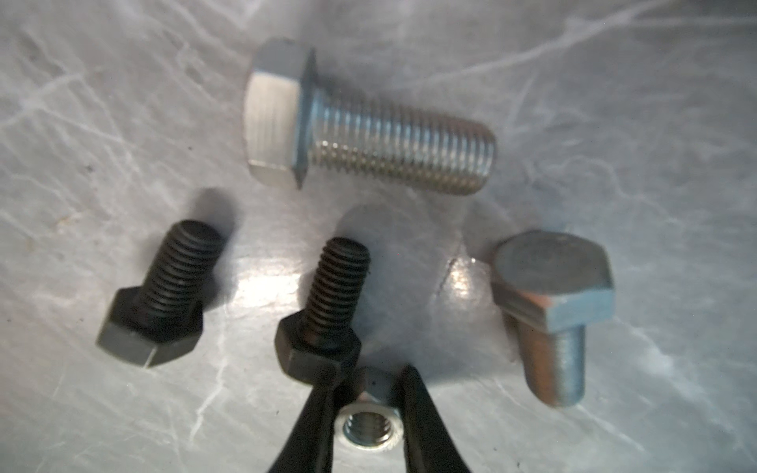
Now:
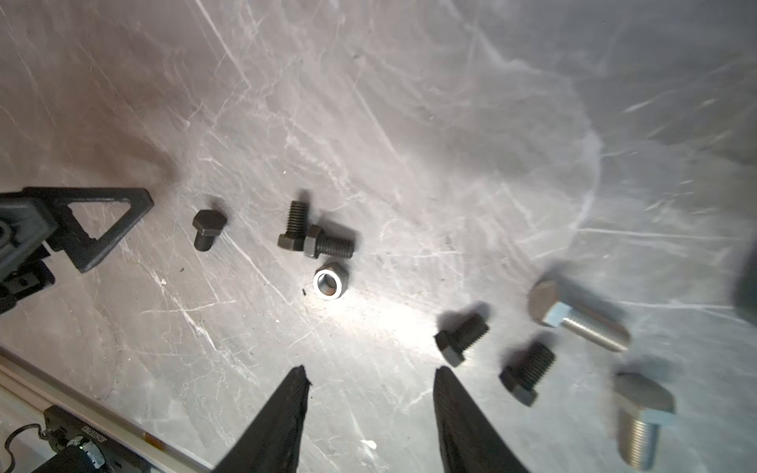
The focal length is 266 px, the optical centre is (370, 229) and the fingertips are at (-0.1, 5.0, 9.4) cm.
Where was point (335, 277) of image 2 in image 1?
out of view
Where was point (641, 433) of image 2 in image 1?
[557, 348]
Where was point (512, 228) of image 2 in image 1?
out of view
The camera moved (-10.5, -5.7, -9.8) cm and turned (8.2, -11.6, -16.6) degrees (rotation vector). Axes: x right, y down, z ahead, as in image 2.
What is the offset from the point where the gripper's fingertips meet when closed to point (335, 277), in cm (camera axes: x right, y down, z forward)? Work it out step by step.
In image 1: out of view, so can't triangulate
Depth by eye: about 19.7 cm
Right of the camera: about -2.6 cm
Down from the camera: about 3.4 cm
From the fingertips = (right, down, depth) - fingertips = (-2.6, 3.4, 19.7) - (-0.1, 5.0, 9.4) = (-2.5, -1.6, 10.3) cm
Would the fingertips close on that exact spot? no
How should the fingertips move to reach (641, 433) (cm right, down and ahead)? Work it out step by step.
In image 1: (557, 348)
Lens distortion: small, but non-square pixels can throw off triangulation
Depth by eye: about 15.2 cm
Right of the camera: about 15.6 cm
Down from the camera: about 11.0 cm
From the fingertips = (right, down, depth) - fingertips = (15.6, 11.0, 15.2) - (-0.1, 5.0, 9.4) = (15.7, 6.0, 5.8) cm
Would the fingertips close on that exact spot? no
